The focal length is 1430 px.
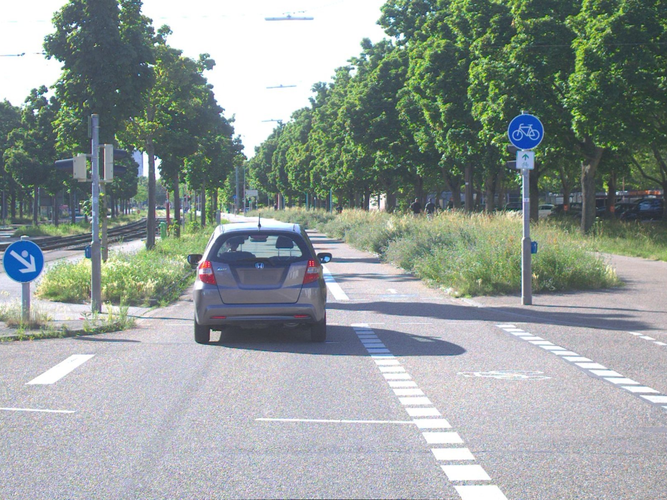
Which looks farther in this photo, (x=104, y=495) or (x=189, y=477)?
(x=189, y=477)

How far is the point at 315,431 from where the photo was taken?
10530 millimetres

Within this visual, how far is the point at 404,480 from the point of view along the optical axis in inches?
340

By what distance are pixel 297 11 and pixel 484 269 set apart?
72.1 ft

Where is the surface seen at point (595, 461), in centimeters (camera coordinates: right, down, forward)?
(169, 136, 924)

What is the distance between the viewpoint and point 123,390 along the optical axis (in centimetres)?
1304

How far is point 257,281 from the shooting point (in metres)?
17.1

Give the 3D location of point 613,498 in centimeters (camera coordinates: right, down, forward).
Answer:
(158, 139, 806)

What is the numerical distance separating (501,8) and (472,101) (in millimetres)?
8622

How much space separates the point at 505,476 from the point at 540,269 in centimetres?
1800

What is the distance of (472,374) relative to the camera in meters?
14.2

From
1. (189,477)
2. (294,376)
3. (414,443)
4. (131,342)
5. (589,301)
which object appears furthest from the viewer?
(589,301)

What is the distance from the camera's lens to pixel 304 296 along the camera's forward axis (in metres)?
17.1

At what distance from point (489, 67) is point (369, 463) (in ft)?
142

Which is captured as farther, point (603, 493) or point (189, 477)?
point (189, 477)

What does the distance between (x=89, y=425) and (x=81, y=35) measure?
18.9 meters

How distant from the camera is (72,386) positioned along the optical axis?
521 inches

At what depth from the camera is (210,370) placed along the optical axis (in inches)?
579

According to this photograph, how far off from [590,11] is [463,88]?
1139cm

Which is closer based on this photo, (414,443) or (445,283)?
(414,443)

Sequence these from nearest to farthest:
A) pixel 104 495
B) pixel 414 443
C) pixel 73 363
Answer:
1. pixel 104 495
2. pixel 414 443
3. pixel 73 363

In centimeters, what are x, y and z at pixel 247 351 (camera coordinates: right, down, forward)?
(-101, 119, 1685)

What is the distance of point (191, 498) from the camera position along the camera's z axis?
7988 mm
